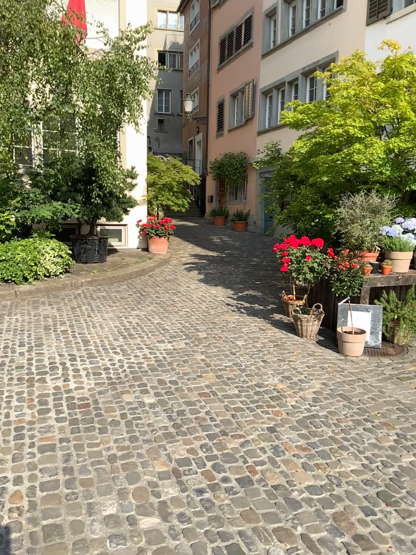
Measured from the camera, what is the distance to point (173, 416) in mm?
3158

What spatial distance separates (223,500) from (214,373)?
66.5 inches

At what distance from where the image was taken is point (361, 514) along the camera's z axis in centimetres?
228

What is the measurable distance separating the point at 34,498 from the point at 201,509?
2.69 ft

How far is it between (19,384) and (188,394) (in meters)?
1.31

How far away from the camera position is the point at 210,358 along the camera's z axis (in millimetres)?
4352

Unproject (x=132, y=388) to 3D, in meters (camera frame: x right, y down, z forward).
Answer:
(-0.60, 0.87, 3.58)

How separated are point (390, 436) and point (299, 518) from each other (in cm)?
114

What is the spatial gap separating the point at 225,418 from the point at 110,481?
981mm

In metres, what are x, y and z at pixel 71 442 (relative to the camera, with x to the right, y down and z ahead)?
(-0.82, 1.00, 2.77)

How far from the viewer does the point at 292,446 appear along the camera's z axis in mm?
2855

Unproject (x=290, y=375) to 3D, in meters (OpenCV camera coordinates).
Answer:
(0.71, 0.86, 4.00)

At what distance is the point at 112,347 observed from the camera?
177 inches

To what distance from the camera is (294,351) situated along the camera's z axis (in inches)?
184

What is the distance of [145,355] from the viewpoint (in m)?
4.32

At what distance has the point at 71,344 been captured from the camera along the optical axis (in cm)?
451

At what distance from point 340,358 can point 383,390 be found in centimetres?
77

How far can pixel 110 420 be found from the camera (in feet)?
10.0
